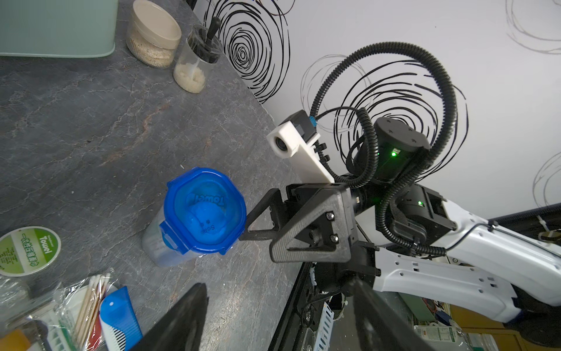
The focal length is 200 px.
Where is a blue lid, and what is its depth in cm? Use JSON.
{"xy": [203, 224], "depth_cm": 19.2}
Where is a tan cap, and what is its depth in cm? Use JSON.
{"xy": [155, 22], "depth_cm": 35.2}
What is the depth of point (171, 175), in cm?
34.0
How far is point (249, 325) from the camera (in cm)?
32.5
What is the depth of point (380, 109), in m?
0.526
